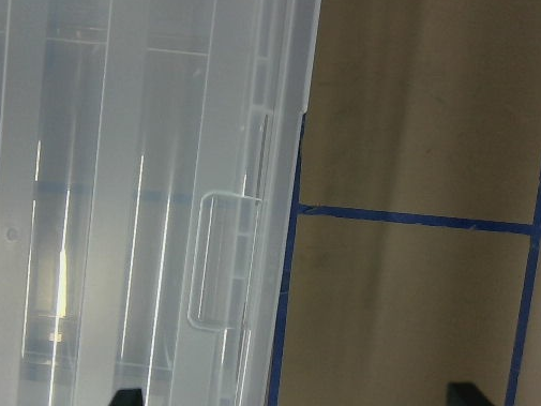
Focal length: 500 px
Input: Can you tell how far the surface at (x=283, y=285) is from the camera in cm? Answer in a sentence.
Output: Looking through the camera, the surface at (x=283, y=285) is about 49.0 centimetres away.
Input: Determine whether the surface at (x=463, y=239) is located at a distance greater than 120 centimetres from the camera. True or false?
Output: False
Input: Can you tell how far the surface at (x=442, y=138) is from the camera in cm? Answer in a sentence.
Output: Judging by eye, the surface at (x=442, y=138) is 47.7 centimetres from the camera.
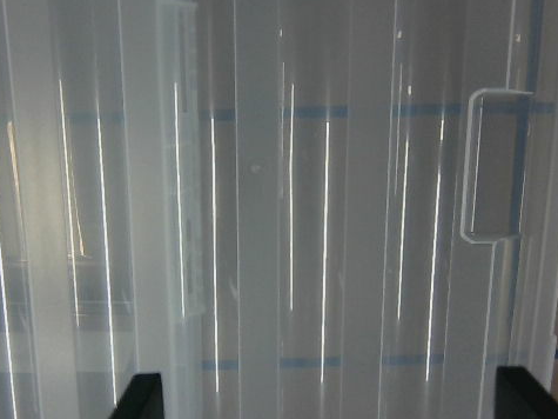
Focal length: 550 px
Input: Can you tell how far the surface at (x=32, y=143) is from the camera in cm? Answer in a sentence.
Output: Looking through the camera, the surface at (x=32, y=143) is about 39.2 centimetres away.
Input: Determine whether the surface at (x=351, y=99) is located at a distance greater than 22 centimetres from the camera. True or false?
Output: True
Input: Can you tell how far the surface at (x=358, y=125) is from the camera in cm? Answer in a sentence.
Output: Judging by eye, the surface at (x=358, y=125) is 45.8 centimetres from the camera.
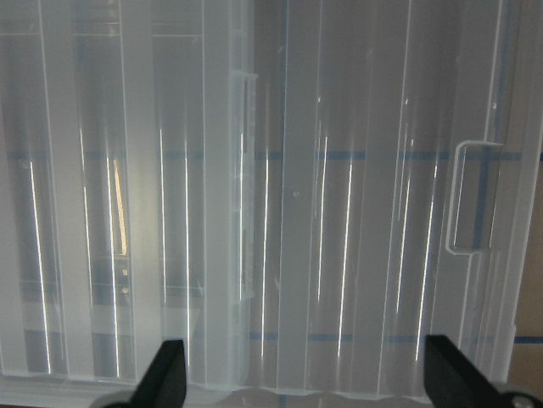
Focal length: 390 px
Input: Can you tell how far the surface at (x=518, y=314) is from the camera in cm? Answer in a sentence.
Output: Looking through the camera, the surface at (x=518, y=314) is about 51.7 centimetres away.
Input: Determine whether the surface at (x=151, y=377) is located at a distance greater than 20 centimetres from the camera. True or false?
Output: False
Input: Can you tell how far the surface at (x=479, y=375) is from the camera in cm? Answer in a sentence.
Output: Judging by eye, the surface at (x=479, y=375) is 11.5 centimetres from the camera.
